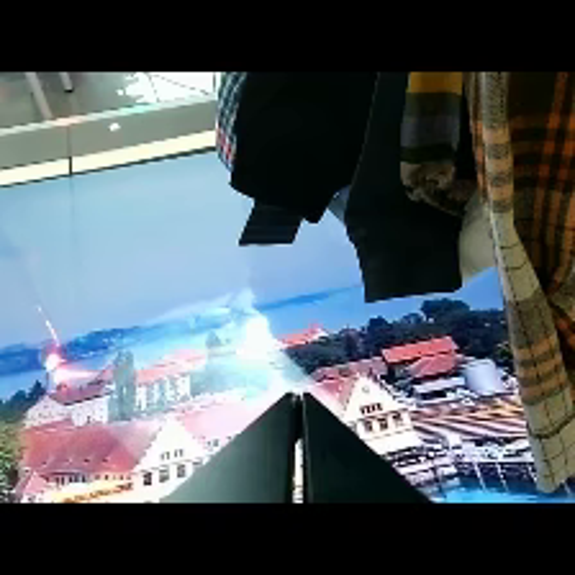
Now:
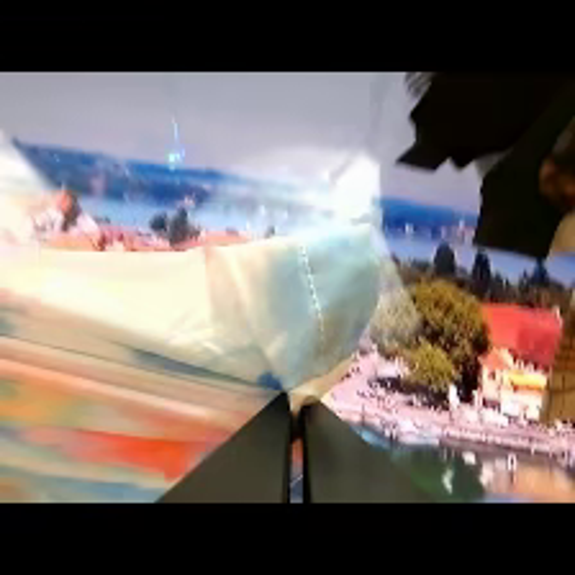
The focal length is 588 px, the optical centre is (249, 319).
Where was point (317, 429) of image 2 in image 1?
on the gripper
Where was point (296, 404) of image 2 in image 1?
moved
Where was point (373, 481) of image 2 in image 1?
on the gripper
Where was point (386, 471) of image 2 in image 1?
on the gripper
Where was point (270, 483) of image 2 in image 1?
on the gripper
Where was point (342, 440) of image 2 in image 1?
on the gripper
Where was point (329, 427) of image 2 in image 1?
on the gripper
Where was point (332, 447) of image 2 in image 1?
on the gripper
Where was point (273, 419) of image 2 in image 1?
on the gripper
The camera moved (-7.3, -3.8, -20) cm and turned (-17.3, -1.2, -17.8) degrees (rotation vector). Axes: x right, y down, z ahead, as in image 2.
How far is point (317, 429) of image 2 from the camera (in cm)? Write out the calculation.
Match in image 1: it moves with the camera, so can't triangulate
Depth: about 13.7 cm
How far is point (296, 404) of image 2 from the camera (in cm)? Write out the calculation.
Match in image 1: it moved, so can't triangulate
Depth: about 15.2 cm
